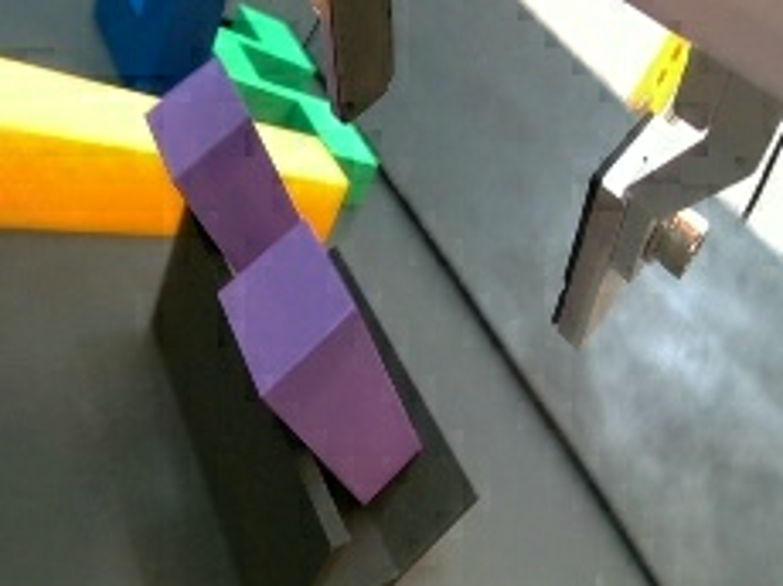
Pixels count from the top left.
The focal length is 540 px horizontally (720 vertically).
Along the camera's axes, how far is it from the green stepped block at [270, 66] to the purple block at [308, 349] in each of left/right, up/down and forward/back? [millimeters] Answer: right 89 millimeters, down 144 millimeters and back 273 millimeters
Would a finger opening of 55 millimeters be wide enough for the purple block at [308, 349]? Answer: yep
